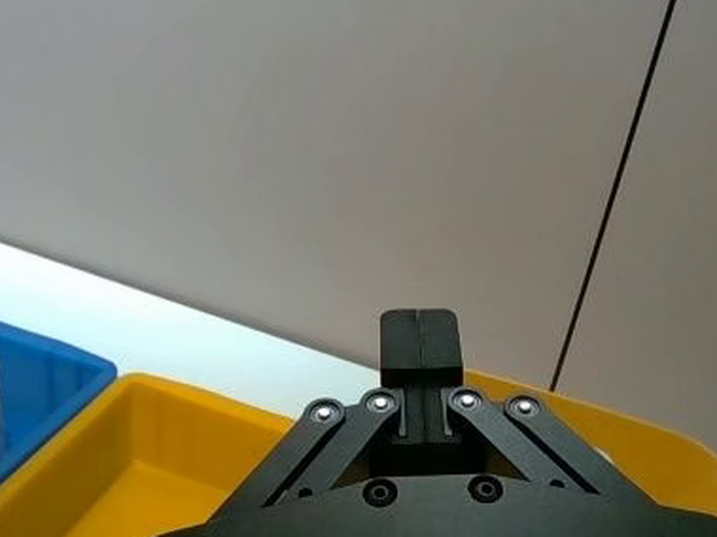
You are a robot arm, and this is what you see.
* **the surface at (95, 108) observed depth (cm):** 66.8
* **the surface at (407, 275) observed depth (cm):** 62.2
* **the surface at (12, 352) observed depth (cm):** 50.9
